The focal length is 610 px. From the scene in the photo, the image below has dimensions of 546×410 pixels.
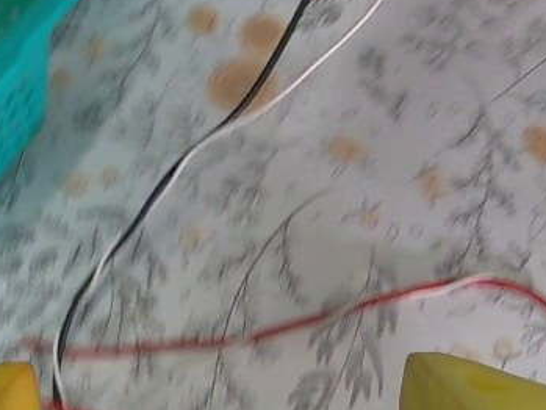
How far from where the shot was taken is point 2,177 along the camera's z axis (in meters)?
0.304

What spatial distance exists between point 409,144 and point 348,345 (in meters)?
0.114

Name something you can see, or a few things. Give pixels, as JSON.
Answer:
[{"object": "red cable", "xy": [288, 329]}, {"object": "black cable", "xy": [243, 105]}]

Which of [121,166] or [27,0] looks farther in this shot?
[121,166]

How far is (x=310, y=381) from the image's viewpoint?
0.272 m

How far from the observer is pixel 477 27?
372 mm

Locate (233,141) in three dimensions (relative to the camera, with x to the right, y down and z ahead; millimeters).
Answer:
(-21, -34, 324)

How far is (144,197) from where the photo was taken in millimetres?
305

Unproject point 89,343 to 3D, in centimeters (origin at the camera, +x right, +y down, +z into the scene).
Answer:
(-8.2, 6.2, 27.1)

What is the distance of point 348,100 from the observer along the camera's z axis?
34.1 centimetres

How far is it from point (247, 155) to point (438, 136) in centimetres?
10.3

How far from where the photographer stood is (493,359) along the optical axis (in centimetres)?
28.3

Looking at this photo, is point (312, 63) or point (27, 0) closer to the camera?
point (27, 0)

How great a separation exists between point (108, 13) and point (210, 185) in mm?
135

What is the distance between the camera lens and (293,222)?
0.305m

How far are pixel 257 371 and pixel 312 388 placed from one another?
2.4 cm

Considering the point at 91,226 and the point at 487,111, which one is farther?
the point at 487,111

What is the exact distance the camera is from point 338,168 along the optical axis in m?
0.321
